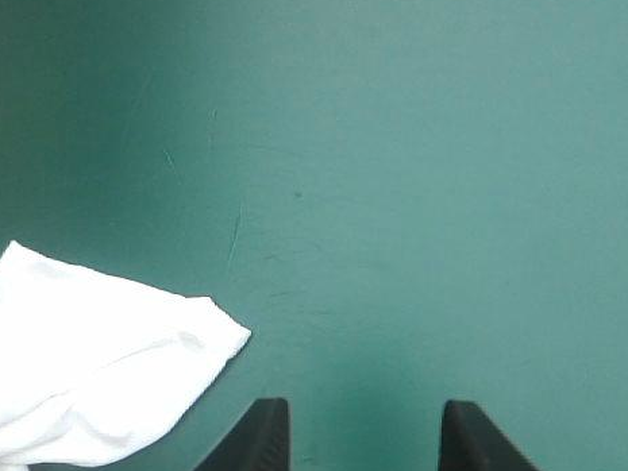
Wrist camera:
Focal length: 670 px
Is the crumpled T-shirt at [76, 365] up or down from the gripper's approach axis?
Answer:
down
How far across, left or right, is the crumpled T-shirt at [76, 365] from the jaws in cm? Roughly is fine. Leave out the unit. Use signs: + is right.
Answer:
-15
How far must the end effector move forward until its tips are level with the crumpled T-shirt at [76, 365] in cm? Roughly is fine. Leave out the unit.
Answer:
21
